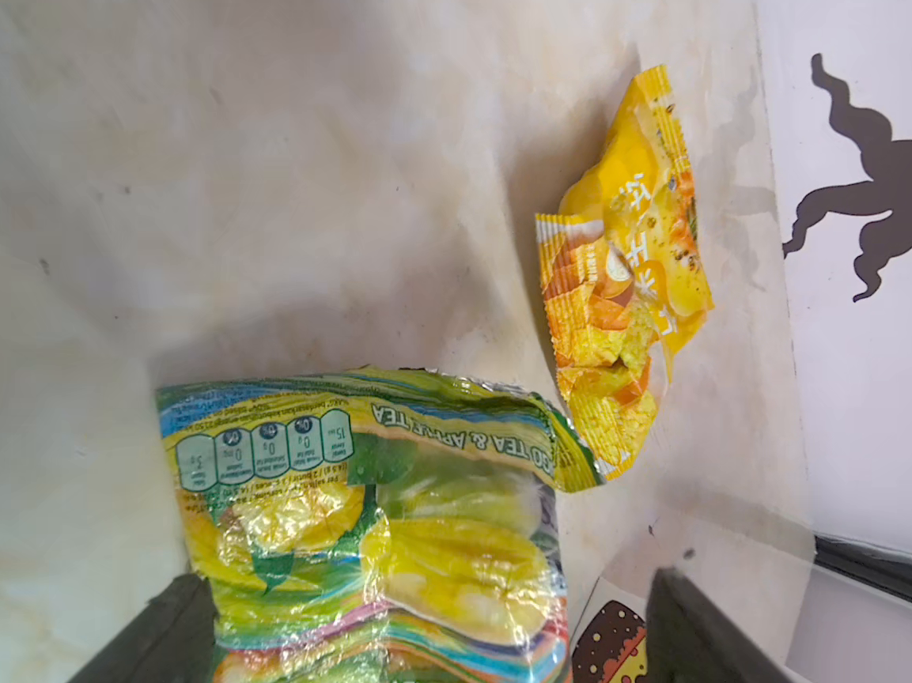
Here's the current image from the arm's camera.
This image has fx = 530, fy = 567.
To reach the green packet at [365, 488] starting at the yellow packet at [624, 277], which would be the wrong way to move in the image, left or right?

right

After releasing the yellow packet at [624, 277], which way in the camera image should the wrist move to get to the green packet at [365, 488], left or right?

left

